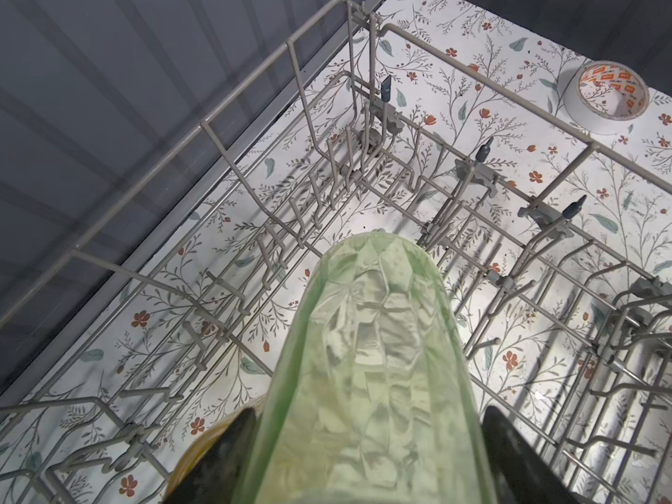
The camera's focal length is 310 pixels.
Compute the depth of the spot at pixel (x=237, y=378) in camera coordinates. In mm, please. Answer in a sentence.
Seen from the camera, the spot at pixel (x=237, y=378) lies at a depth of 331 mm.
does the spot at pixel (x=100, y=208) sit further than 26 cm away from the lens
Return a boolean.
true
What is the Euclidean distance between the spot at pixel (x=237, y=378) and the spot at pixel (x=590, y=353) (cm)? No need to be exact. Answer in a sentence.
The 3D distance between the spot at pixel (x=237, y=378) and the spot at pixel (x=590, y=353) comes to 34 cm.
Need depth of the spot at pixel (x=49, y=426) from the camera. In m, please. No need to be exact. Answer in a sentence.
The camera sees the spot at pixel (x=49, y=426) at a depth of 0.34 m.
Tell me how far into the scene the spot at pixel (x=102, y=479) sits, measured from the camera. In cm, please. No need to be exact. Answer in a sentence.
The z-distance from the camera to the spot at pixel (x=102, y=479) is 32 cm.
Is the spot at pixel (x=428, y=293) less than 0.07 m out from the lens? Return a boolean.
false
